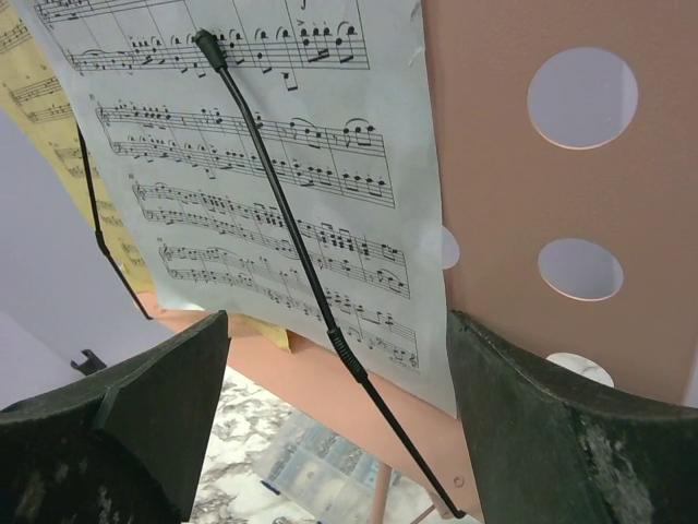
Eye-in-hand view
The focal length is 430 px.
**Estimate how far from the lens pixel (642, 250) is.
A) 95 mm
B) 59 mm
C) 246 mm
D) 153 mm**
A

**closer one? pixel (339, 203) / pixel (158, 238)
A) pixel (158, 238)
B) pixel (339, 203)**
B

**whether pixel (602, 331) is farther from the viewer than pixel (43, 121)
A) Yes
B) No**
B

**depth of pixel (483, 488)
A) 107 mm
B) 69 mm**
A

